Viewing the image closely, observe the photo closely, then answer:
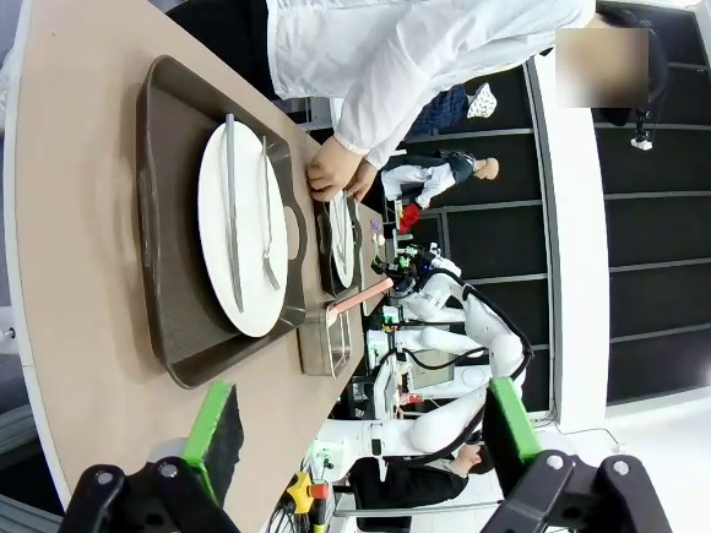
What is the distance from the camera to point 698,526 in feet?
7.043

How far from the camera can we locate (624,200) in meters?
4.113

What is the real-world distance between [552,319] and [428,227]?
171.8 centimetres

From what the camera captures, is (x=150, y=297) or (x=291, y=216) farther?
(x=291, y=216)

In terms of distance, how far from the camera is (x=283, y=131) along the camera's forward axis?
2.460ft

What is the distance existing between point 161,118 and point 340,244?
75.4 cm

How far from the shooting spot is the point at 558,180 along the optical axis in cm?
426.4

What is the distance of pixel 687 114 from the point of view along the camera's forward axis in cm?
383.0

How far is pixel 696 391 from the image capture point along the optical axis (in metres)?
3.955

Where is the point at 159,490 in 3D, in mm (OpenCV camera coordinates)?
(-47, 53, 90)

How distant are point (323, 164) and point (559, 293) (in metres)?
4.192

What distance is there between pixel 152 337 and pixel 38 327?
12.1 centimetres

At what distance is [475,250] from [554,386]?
5.829 ft

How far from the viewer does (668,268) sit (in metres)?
4.028

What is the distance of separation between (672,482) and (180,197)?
4193 mm

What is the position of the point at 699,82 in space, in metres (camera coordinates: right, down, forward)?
(3.991, -2.136, 3.741)

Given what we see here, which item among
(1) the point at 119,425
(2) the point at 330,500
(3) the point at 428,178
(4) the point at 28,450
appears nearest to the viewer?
(1) the point at 119,425

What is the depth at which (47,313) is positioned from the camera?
22.8 centimetres

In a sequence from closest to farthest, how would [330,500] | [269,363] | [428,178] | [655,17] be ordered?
[269,363], [330,500], [428,178], [655,17]

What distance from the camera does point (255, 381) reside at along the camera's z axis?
0.541m

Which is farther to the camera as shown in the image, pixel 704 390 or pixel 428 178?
pixel 704 390

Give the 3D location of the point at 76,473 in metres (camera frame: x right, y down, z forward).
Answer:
(-0.181, 0.135, 0.228)

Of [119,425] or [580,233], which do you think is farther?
[580,233]
